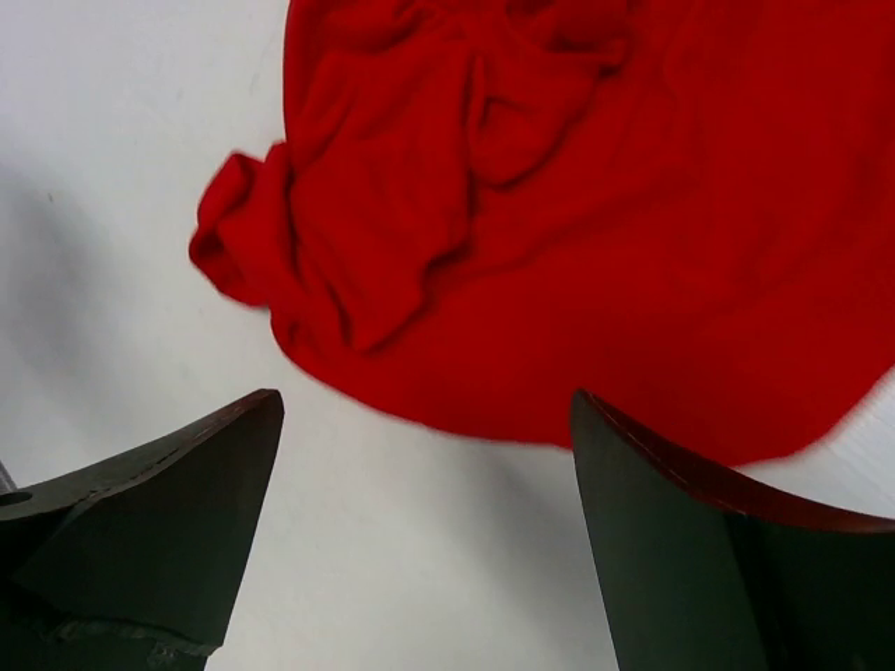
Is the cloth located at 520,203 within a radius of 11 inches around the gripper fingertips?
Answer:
Yes
